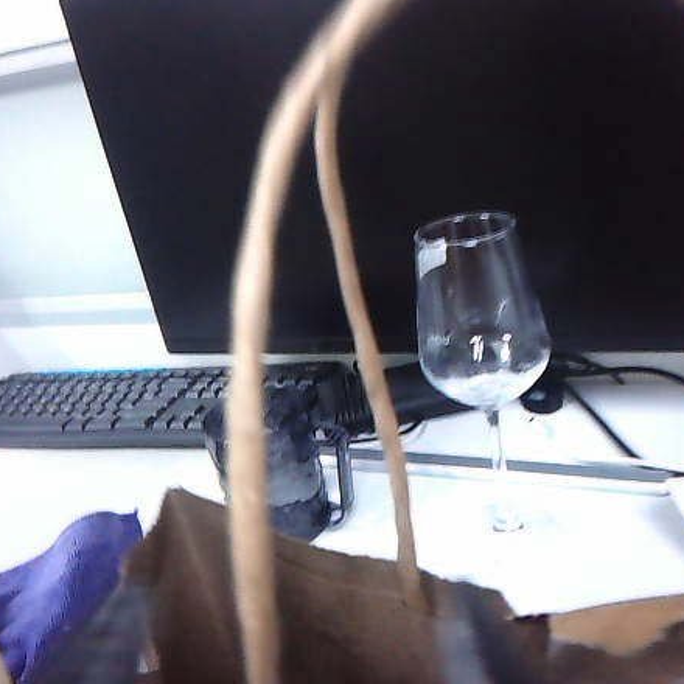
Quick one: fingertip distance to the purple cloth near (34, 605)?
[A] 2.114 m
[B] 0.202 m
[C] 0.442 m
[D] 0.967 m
[C] 0.442 m
